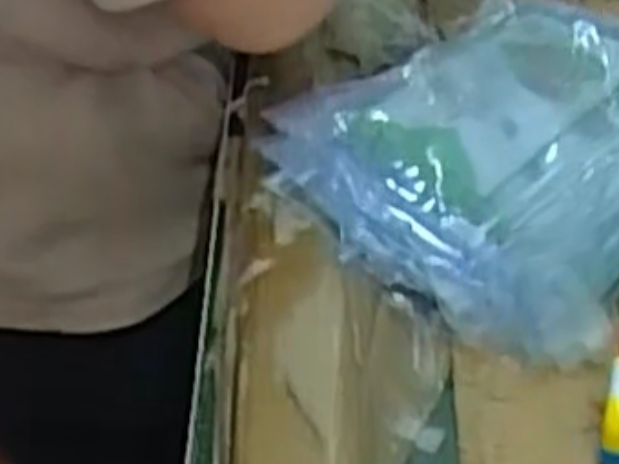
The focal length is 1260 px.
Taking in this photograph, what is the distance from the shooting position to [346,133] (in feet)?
1.975

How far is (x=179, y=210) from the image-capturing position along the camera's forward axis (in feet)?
2.321

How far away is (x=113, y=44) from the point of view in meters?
0.660

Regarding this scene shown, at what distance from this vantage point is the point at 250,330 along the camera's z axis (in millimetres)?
512

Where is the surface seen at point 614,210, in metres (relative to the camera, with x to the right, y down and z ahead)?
(0.137, -0.009, 0.558)

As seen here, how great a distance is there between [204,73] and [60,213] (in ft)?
0.360

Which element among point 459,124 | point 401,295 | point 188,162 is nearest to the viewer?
point 401,295

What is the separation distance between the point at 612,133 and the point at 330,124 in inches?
5.68

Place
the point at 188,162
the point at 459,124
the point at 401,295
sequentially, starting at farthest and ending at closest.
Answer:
the point at 188,162 > the point at 459,124 > the point at 401,295

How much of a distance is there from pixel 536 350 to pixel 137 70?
0.918 ft

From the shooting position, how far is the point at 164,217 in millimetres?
695

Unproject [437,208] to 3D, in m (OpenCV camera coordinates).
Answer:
(0.057, -0.010, 0.565)

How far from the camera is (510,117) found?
61.7 cm

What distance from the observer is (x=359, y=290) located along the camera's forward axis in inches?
21.03

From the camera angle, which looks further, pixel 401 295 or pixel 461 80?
pixel 461 80

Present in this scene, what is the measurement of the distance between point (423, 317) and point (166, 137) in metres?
0.228

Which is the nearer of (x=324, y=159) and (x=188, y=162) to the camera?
(x=324, y=159)

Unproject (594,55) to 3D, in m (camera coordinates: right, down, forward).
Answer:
(0.159, -0.099, 0.693)

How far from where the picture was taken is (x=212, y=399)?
50.1cm

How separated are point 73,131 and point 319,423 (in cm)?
25.4

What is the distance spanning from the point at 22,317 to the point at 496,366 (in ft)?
1.001

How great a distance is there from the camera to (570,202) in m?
0.574
